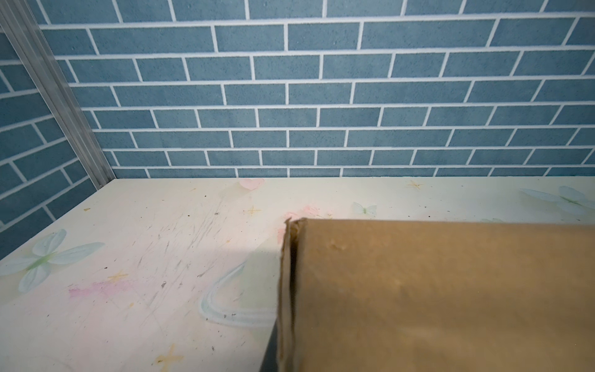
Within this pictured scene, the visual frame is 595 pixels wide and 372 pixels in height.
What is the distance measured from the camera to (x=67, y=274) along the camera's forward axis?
0.891 ft

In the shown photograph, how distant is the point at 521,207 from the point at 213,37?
1.981 feet

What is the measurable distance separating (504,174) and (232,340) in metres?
0.652

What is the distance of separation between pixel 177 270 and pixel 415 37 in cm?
50.5

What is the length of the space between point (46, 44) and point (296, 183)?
1.671ft

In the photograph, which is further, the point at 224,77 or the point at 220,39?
the point at 224,77

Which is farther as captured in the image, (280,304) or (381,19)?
(381,19)

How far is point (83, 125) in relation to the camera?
17.31 inches

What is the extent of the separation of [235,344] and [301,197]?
254mm

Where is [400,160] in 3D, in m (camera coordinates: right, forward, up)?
(0.255, 0.476, 0.090)

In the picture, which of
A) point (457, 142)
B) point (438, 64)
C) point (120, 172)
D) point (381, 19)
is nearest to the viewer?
point (381, 19)

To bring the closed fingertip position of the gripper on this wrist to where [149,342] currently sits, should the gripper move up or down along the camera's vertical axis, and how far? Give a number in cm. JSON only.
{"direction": "down", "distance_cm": 7.5}

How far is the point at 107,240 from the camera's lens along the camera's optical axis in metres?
0.321

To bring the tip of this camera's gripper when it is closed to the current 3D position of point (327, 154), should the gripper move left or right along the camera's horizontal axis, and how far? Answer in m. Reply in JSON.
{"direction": "right", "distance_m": 0.088}

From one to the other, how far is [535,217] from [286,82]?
47.8cm

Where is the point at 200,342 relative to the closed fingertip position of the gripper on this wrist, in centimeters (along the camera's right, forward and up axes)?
(-8.6, 10.8, -7.4)

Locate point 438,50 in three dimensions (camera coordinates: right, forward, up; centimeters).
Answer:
(26.0, 36.3, 24.9)

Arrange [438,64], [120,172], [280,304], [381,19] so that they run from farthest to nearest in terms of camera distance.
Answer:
1. [120,172]
2. [438,64]
3. [381,19]
4. [280,304]

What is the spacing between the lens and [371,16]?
0.343 meters

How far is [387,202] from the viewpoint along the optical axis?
1.249ft

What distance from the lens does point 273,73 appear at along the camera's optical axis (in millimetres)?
391

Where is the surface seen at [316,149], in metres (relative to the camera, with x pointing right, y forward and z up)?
(0.061, 0.468, 0.112)

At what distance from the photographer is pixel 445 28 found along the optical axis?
1.143 ft

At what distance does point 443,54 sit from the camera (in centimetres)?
36.7

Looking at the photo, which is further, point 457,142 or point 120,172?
point 120,172

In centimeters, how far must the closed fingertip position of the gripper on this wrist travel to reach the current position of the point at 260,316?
14.3

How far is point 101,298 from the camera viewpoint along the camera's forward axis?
0.242 meters
